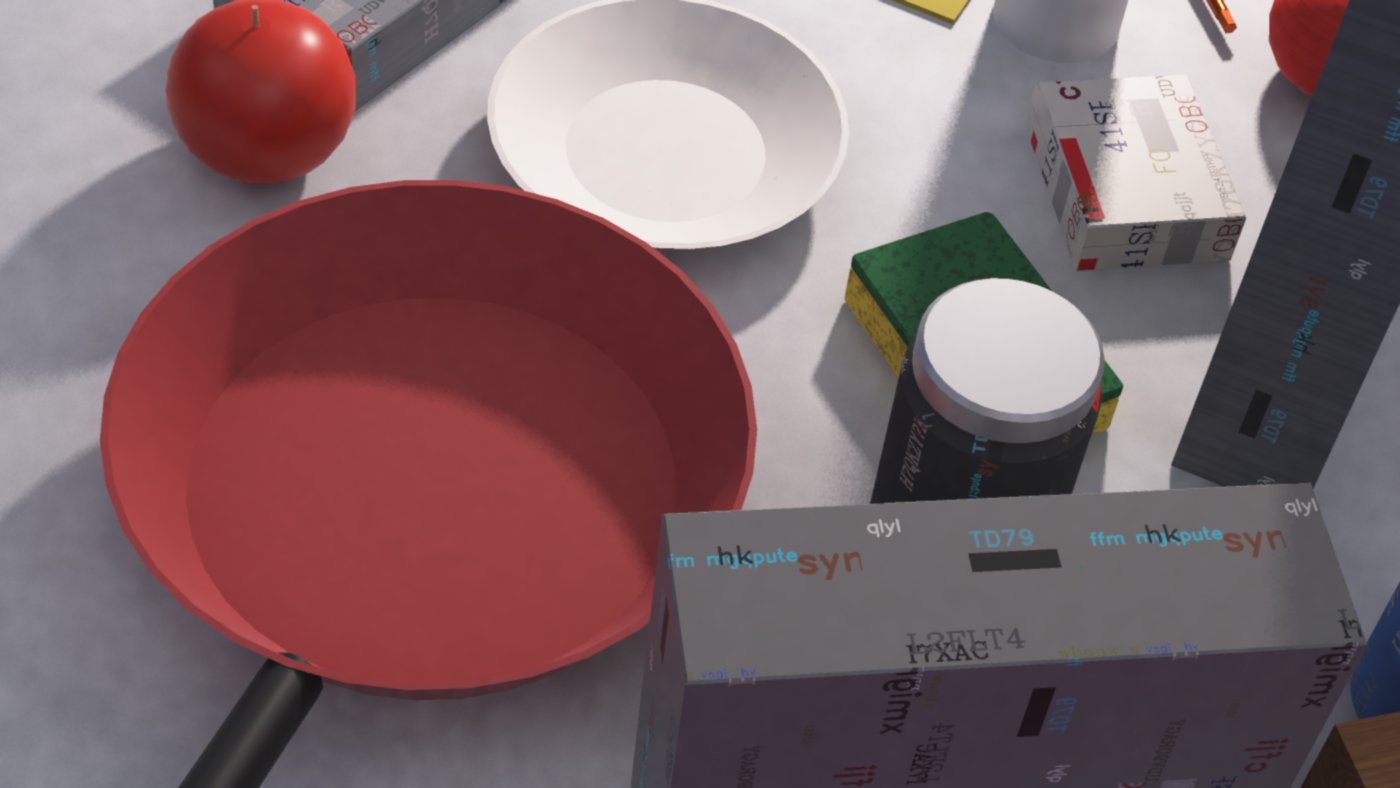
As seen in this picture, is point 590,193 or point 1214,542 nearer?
point 1214,542

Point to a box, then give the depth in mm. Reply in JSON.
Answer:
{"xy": [1133, 172], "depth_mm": 1006}

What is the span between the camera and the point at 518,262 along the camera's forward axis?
95.4 cm

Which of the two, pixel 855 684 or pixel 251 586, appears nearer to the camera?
pixel 855 684

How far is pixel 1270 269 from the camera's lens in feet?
2.779

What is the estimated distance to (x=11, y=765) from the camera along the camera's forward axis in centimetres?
81.6

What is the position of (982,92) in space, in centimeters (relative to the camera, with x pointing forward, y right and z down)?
(107.2, 12.8, -13.7)

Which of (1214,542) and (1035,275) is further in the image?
(1035,275)

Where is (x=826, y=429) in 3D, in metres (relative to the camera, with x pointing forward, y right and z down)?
(0.940, 0.050, 0.014)

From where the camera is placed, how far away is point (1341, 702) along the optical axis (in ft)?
2.877

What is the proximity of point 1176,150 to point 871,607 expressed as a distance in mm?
398

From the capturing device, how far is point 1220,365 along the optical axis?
89.1 cm

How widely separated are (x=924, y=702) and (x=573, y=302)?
0.312 meters

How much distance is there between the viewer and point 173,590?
2.667 feet

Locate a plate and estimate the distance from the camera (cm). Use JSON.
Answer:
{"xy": [670, 119], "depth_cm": 103.8}

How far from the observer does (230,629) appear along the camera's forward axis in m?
0.805

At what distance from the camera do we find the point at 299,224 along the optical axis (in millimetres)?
933

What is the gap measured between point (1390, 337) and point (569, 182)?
35.3cm

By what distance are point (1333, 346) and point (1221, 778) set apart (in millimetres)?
188
